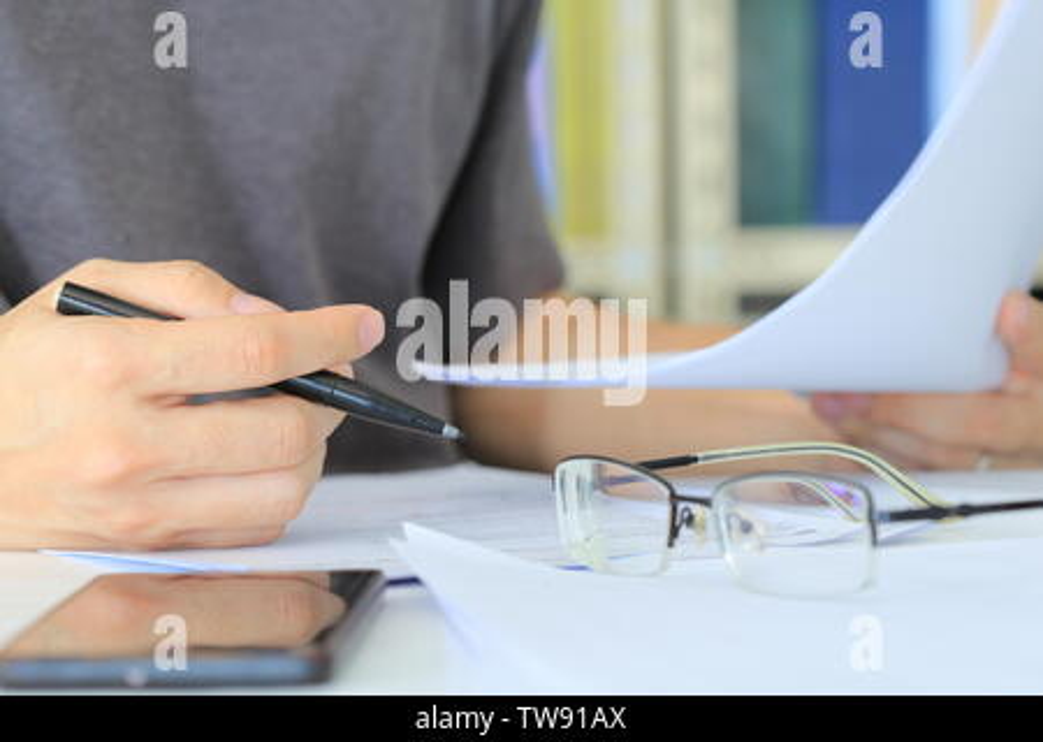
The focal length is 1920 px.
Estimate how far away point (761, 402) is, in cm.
87.6
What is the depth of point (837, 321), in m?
0.623
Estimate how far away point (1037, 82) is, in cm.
58.4
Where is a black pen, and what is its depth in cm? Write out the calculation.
Location: (295, 386)
Endpoints: (63, 293), (462, 437)
Apparent size = √((462 − 63)² + (437 − 293)²) = 424 px
Actual size ≈ 13.3 cm
Depth = focal length × actual size / apparent size = 1920 × 13.3 / 424 = 60.2 cm
